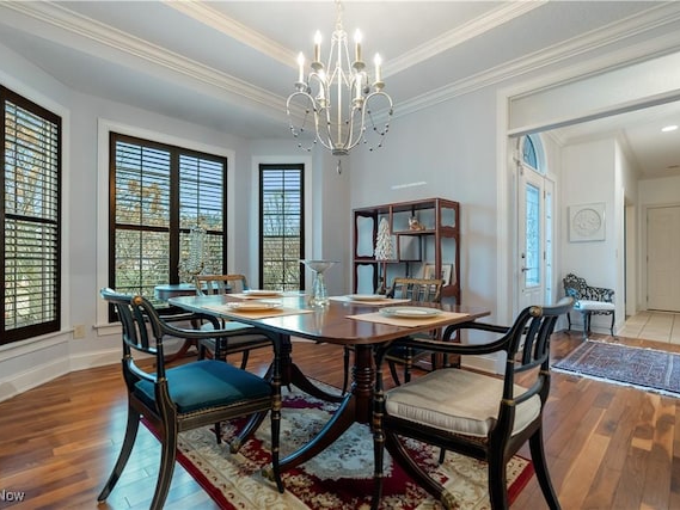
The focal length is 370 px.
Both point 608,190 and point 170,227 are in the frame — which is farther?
point 608,190

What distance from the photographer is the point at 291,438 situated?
6.59ft

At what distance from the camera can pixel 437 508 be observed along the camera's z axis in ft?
4.78

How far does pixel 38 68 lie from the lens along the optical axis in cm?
289

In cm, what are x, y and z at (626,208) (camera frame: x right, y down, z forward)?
(547, -89, 700)

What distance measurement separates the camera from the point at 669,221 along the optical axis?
275 inches

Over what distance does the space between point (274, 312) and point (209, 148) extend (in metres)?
3.12

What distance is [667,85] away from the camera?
2481 mm

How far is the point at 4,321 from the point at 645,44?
4926 mm

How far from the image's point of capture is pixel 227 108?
366 centimetres

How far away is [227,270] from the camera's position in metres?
4.35

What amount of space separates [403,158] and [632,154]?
453 cm

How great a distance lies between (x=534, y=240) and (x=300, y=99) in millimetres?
3220

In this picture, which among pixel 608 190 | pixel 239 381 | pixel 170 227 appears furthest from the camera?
pixel 608 190

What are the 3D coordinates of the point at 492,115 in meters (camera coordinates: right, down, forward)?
(1.39, -1.27, 3.33)

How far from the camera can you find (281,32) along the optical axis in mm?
2907

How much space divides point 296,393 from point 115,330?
2.03 m

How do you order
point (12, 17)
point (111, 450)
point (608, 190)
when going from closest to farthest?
point (111, 450), point (12, 17), point (608, 190)

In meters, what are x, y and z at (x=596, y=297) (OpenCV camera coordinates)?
(3.55, 0.59, 5.07)

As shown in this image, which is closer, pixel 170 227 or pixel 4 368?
pixel 4 368

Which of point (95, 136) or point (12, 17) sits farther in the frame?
point (95, 136)

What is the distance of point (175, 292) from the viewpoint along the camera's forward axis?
3.28 metres

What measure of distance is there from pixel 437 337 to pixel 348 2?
7.86 ft
